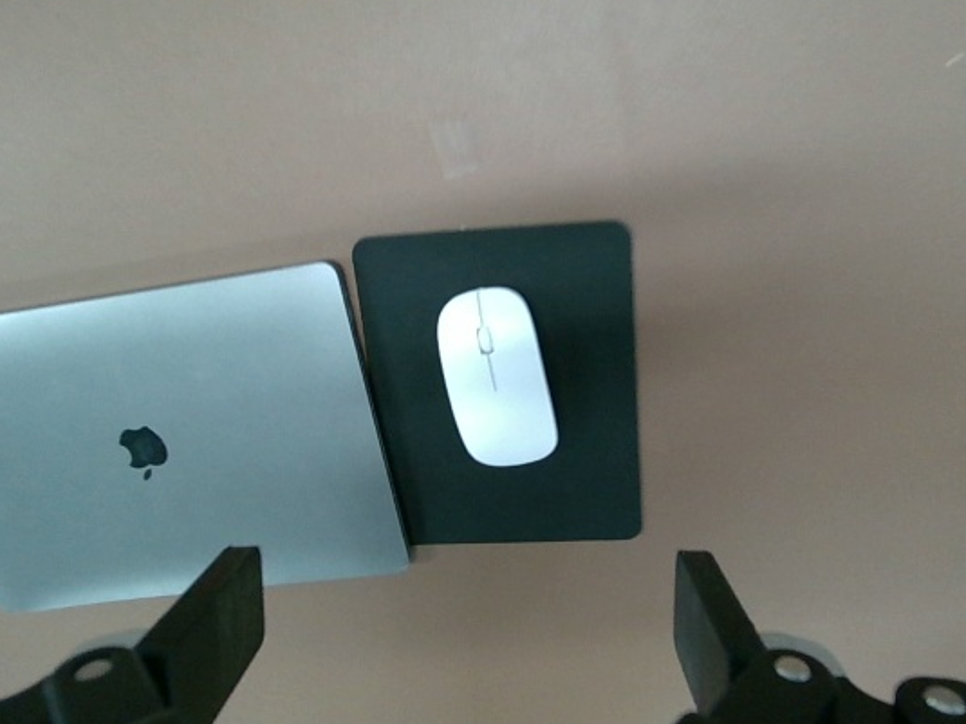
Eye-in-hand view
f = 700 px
Measuring how far the closed silver laptop is from the white mouse, with the tape's end hooked on the closed silver laptop, which way does the tape run across the photo: left or right?
Right.
To crop this photo so the white mouse stays in but the closed silver laptop is cut off, which side should I trim from, left or right?
Left.
